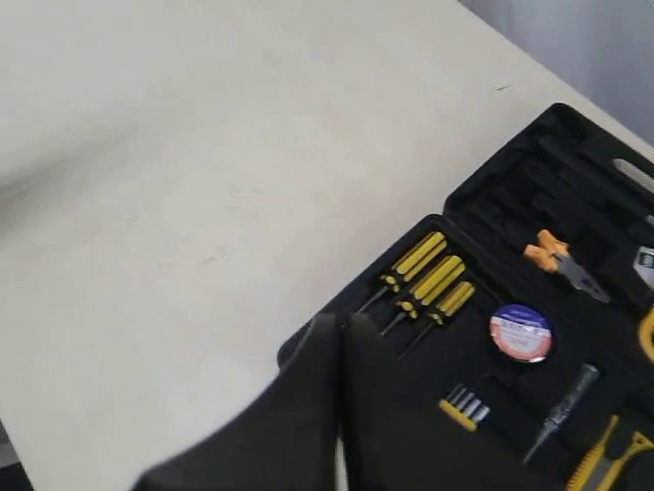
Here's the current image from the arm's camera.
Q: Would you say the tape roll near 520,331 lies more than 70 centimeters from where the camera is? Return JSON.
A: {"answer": false}
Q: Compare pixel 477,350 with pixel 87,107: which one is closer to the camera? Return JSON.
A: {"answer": "pixel 477,350"}
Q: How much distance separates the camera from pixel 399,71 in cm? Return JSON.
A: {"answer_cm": 64}
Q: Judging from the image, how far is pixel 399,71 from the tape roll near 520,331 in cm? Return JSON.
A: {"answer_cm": 35}
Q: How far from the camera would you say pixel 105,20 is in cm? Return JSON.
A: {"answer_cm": 65}
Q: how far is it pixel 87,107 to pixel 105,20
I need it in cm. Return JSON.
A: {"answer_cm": 15}
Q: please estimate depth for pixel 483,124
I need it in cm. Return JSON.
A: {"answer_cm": 60}
